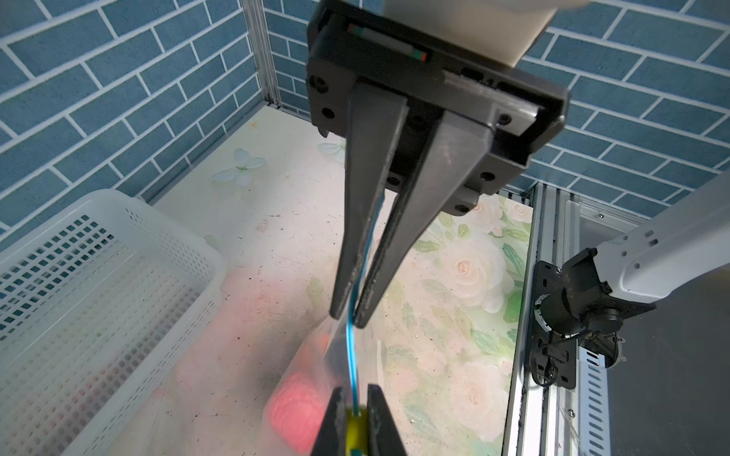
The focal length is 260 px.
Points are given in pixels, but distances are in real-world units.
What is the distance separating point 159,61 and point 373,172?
592 mm

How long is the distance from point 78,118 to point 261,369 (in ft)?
1.476

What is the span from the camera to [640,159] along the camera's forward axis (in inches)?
19.11

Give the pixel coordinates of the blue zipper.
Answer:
(351,355)

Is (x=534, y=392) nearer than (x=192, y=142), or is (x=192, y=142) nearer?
(x=534, y=392)

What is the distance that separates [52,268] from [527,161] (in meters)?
0.580

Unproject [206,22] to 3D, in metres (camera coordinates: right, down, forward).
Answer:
(-0.295, -0.423, 0.509)

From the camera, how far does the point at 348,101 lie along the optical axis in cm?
9.6

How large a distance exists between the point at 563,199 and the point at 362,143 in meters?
0.688

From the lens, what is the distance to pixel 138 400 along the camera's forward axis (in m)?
0.322

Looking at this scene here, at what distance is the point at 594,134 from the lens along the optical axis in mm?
488

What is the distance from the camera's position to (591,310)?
1.065ft

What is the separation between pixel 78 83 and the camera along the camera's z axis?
37.3 centimetres

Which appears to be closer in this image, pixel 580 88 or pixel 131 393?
pixel 131 393

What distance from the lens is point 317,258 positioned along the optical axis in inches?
18.61

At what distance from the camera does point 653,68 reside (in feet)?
1.304

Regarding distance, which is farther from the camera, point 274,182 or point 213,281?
point 274,182

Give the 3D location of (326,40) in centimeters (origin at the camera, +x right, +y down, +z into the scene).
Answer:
(-1.0, -6.7, 8.7)
